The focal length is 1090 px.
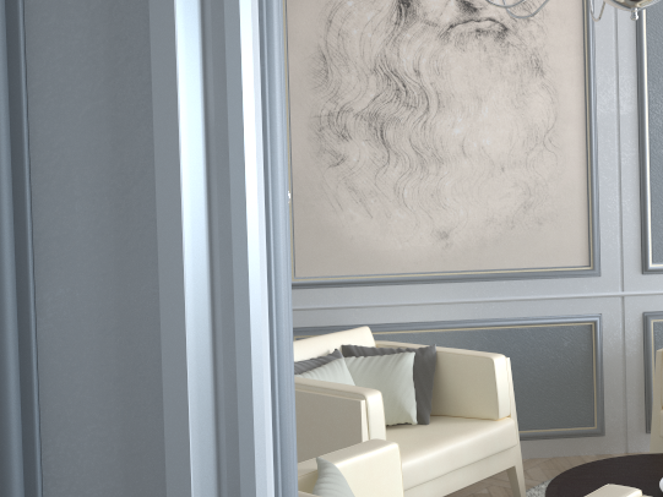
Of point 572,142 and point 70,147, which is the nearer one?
point 70,147

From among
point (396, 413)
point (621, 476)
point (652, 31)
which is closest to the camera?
point (621, 476)

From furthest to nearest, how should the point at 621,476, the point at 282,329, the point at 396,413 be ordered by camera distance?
1. the point at 396,413
2. the point at 621,476
3. the point at 282,329

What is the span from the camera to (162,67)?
27.5 inches

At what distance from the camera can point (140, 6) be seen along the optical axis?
0.70m

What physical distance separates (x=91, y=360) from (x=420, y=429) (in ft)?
10.2

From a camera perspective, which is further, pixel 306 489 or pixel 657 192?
pixel 657 192

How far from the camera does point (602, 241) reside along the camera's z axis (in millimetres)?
4405

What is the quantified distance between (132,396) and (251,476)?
10 cm

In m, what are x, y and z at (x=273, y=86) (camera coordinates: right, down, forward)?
(-0.04, -0.12, 0.80)

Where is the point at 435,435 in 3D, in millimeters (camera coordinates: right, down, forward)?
(346, 617, 3625)

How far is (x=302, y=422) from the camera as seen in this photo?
11.2 ft

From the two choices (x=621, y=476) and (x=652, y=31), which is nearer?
(x=621, y=476)

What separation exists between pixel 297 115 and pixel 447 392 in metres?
1.26

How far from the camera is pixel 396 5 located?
4.30m

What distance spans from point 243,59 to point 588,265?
12.7ft

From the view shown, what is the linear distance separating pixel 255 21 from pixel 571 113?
3.79 m

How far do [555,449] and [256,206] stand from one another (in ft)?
13.0

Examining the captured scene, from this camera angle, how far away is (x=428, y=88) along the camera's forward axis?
4333 mm

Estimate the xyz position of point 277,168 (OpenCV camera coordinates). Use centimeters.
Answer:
(-4, -6, 81)

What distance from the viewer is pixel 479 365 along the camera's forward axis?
3.79 m

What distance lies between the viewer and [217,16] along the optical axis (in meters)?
0.72

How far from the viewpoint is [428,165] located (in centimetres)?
436
